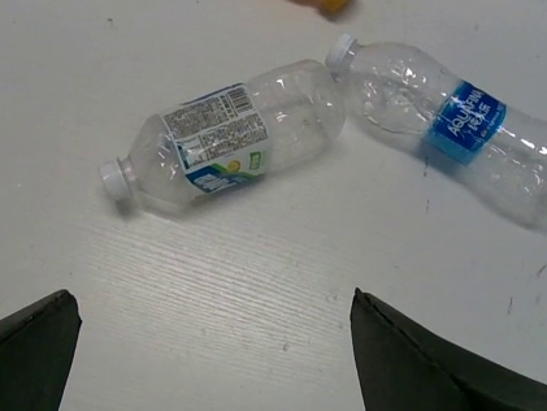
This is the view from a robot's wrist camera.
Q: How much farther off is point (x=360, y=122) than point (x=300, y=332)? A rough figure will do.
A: About 7 centimeters further away.
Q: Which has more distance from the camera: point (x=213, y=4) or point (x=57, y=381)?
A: Looks like point (x=213, y=4).
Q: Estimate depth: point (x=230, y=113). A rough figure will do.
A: It's 38 centimeters away.
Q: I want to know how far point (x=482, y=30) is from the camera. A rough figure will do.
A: Depth: 52 centimeters.
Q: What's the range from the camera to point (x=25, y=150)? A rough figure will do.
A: 43 centimeters from the camera.
